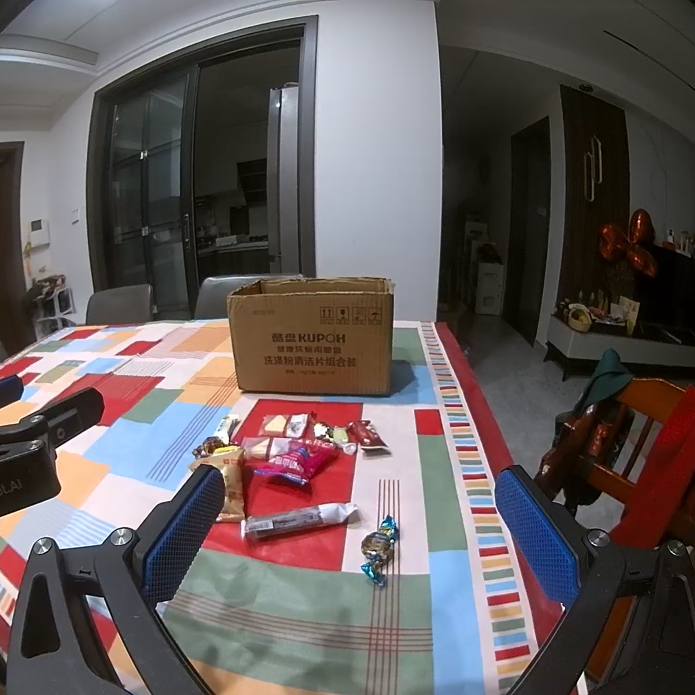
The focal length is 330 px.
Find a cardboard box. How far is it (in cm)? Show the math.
Position in the image: (300, 336)
Edges: (231, 336), (392, 336)
Span in pixels = 392 - 231 = 161 px
True span: about 23.1 cm
Distance = focal length * true span / span in pixels = 330 * 23.1 / 161 = 47.3 cm
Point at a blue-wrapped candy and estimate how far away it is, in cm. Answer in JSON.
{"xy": [377, 546], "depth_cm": 23.8}
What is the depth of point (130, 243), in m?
1.630
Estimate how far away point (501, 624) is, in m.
0.174
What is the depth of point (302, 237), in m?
1.495
